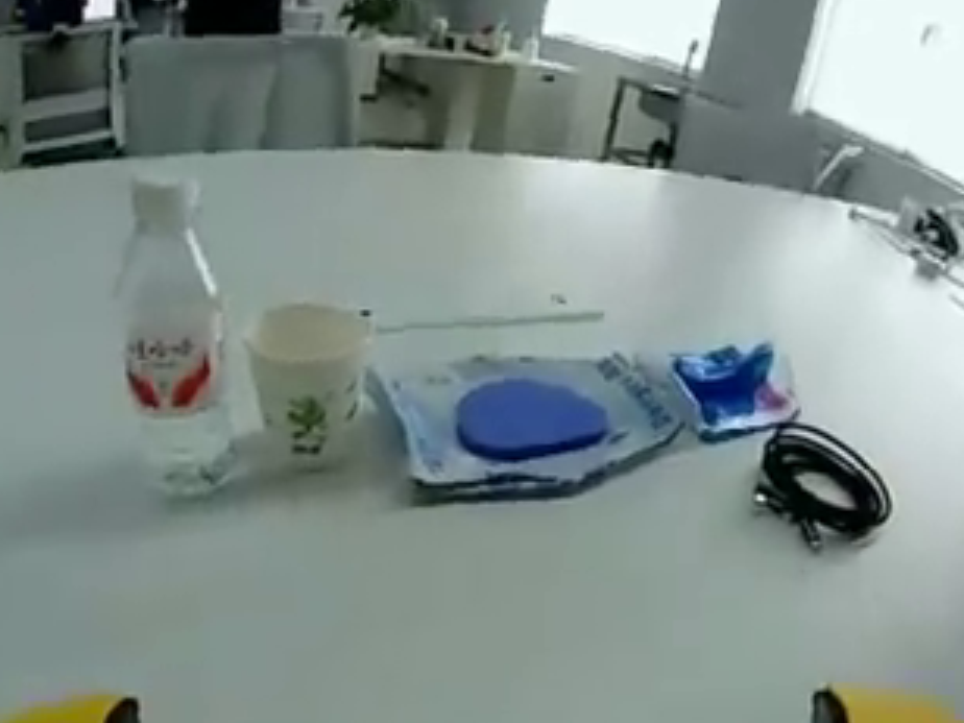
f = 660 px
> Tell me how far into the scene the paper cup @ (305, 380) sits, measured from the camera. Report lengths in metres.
I'd say 0.344 metres.
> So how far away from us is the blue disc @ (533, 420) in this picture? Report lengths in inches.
I'd estimate 17.5 inches.
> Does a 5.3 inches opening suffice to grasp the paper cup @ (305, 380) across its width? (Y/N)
Y
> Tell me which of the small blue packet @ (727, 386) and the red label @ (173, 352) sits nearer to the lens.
The red label is in front.
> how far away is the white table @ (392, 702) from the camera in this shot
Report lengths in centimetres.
Somewhere near 27.3 centimetres.
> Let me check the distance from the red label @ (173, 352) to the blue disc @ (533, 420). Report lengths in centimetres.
Somewhere around 24.0 centimetres.
